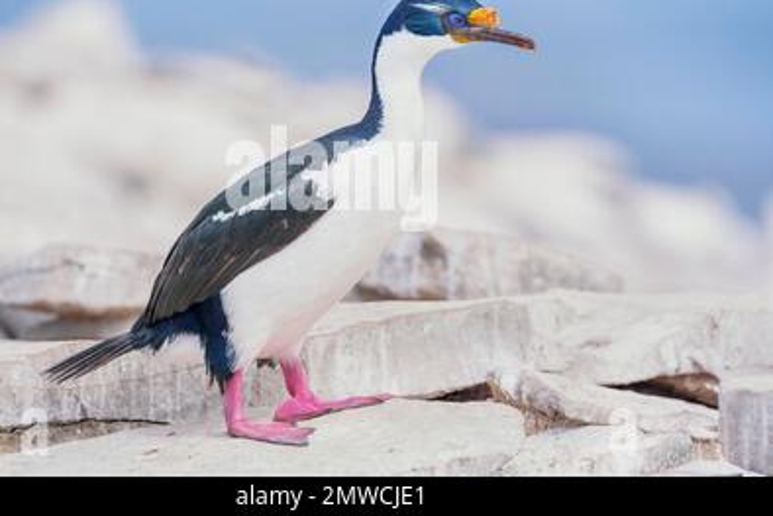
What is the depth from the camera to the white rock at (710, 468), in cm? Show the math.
Edges: (660, 475), (762, 475)
True span across the line of sight ~ 33.5 cm
Span in the image = 762 - 660 = 102 px
Focal length ~ 1740 px
Distance = focal length * true span / span in the image = 1740 * 33.5 / 102 = 571.5 cm
